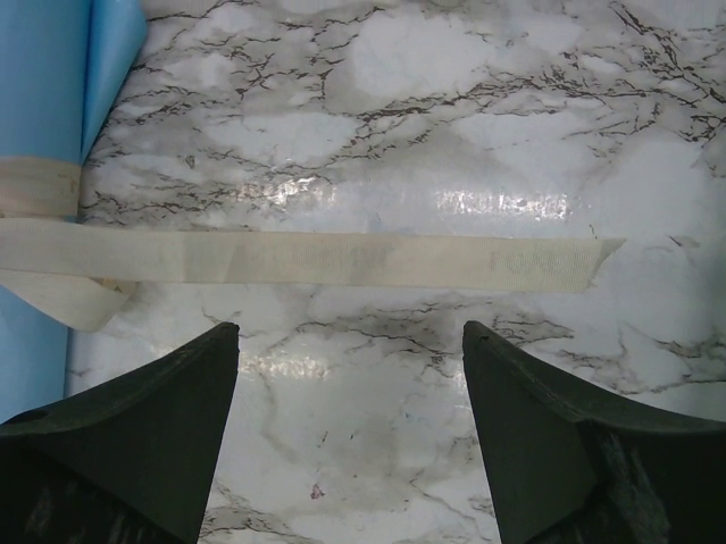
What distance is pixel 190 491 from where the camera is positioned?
4.25 inches

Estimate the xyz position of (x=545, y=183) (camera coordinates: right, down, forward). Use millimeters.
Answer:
(87, -42, 212)

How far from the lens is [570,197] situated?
21.1 cm

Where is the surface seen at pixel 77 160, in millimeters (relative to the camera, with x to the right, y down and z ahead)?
(-138, -54, 215)

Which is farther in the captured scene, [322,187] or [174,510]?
[322,187]

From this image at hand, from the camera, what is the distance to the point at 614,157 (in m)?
0.208

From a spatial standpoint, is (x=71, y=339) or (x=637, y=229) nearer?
(x=637, y=229)

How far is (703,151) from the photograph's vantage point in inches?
8.04

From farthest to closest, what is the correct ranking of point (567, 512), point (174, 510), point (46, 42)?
point (46, 42), point (174, 510), point (567, 512)

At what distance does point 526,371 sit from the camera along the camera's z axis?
0.097 meters

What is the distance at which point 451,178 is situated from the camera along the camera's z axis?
21.5 centimetres

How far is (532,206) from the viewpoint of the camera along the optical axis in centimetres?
21.3

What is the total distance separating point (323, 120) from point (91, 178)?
125 mm

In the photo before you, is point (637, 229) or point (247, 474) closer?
point (637, 229)

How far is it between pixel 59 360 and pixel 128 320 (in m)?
0.037

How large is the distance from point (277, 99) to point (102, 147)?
9.5 centimetres

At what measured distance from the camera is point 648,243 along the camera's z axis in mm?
210

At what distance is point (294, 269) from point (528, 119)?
0.134m

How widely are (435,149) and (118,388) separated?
0.563ft

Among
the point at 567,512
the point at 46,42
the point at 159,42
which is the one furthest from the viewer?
the point at 159,42

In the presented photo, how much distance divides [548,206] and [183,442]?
0.184 m

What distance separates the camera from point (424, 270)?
0.220m

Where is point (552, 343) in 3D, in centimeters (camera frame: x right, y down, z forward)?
(9.3, 3.5, 21.7)
